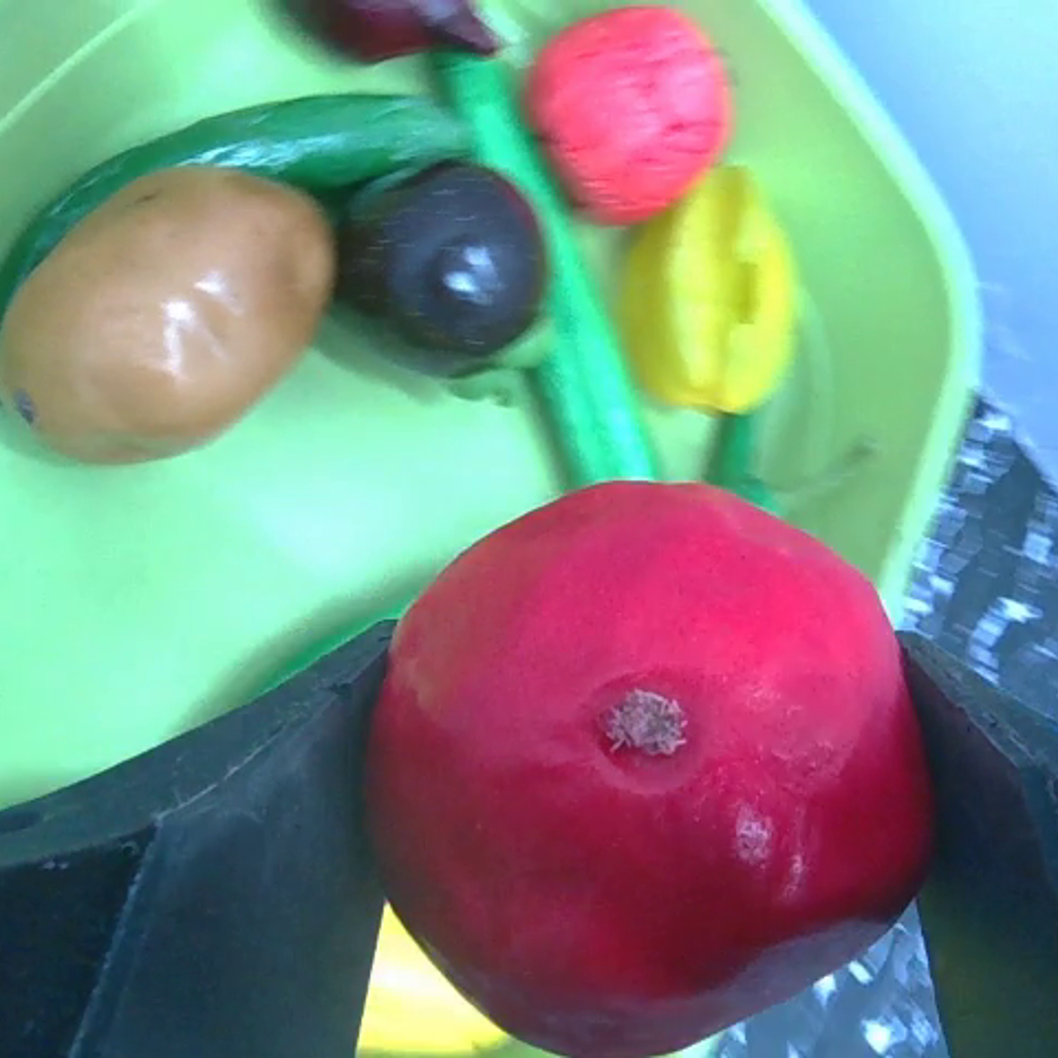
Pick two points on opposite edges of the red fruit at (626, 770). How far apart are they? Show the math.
True size ≈ 6.5 cm
Edges: (386, 887), (894, 641)
Size in the image = √((894 − 386)² + (887 − 641)²) = 564 px
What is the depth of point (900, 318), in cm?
36.8
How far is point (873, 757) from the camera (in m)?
0.104
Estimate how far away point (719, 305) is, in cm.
32.9
